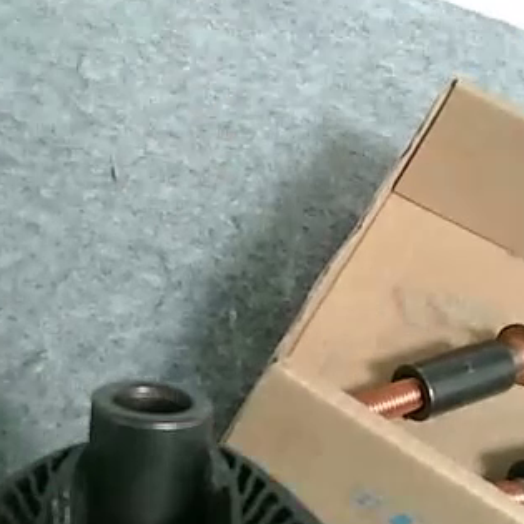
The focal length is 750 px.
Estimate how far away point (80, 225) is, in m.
0.245
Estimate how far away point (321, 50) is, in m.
0.338
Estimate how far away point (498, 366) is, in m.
0.228
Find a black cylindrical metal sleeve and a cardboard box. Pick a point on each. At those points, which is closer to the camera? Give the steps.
Black cylindrical metal sleeve: at (142, 479), depth ~ 11.0 cm
Cardboard box: at (501, 223), depth ~ 27.7 cm
Comparison: 11.0 < 27.7
Answer: black cylindrical metal sleeve
